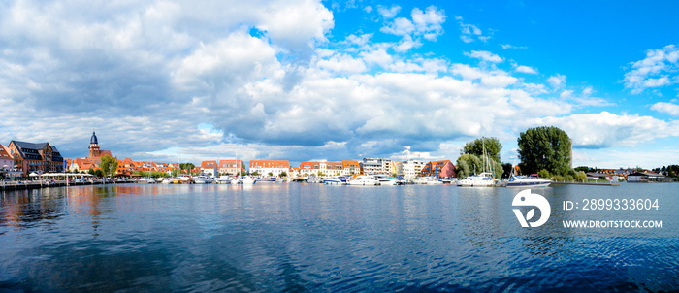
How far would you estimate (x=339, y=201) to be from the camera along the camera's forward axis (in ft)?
138

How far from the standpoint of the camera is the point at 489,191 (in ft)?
201

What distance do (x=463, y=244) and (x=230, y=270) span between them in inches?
402

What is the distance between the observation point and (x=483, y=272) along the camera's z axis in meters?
12.4

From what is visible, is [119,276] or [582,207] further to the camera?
[582,207]

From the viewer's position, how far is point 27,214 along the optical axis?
28.2 metres

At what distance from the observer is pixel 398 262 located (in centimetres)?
1352

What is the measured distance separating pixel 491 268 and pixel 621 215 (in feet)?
65.8

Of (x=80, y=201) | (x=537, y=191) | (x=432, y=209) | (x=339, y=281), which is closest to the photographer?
(x=339, y=281)

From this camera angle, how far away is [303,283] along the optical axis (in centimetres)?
1113

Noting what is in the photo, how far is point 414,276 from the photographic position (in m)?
11.8

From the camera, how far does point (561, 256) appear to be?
48.0 feet

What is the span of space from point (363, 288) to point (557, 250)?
32.5 feet

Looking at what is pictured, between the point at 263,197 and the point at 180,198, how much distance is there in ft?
34.3

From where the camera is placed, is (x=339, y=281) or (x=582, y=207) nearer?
(x=339, y=281)

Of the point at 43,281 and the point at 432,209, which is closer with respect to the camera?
the point at 43,281

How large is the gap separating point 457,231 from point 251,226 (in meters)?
11.9

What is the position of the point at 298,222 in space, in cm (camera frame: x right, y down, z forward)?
(-267, 493, 2352)

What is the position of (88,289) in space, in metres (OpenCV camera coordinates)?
(-7.33, 4.18, 10.62)

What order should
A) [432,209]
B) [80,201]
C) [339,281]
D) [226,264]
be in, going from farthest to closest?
[80,201]
[432,209]
[226,264]
[339,281]

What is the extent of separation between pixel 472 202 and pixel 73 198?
48274mm

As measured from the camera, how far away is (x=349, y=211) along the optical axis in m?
30.8

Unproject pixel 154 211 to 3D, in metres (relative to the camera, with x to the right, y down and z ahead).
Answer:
(-15.32, 5.43, 30.14)
